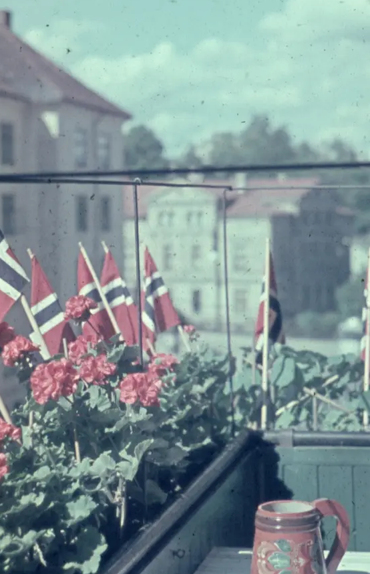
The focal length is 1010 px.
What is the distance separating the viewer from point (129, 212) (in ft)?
160

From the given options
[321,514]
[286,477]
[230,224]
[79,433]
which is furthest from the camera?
[230,224]

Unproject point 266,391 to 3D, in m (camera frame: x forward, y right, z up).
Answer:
(6.46, 0.52, -0.67)

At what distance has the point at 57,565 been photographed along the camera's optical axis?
322 centimetres

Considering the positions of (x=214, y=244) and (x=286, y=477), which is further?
(x=214, y=244)

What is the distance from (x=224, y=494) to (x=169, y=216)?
55.6 m

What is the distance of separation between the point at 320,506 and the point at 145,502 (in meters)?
0.77

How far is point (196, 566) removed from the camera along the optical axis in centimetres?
395

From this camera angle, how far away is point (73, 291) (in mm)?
25926

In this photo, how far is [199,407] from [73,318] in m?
0.94

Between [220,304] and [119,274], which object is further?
[220,304]

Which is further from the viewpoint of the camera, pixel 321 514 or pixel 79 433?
pixel 79 433

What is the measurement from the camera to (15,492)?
3.28m

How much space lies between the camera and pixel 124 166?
39641 millimetres

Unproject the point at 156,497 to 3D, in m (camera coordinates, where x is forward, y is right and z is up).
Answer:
(4.05, -0.11, -0.84)

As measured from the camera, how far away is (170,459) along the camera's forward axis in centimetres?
424

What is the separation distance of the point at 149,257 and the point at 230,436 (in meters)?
2.69

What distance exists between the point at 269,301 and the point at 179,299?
61.4 m

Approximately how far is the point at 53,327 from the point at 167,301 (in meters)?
2.35

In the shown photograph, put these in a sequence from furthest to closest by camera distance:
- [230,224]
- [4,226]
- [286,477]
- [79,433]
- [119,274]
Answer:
[230,224]
[4,226]
[119,274]
[286,477]
[79,433]

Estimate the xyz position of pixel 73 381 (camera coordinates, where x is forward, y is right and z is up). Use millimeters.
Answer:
(3861, -425, -358)

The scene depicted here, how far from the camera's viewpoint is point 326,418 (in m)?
6.96

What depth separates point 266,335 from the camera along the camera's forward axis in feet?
21.2
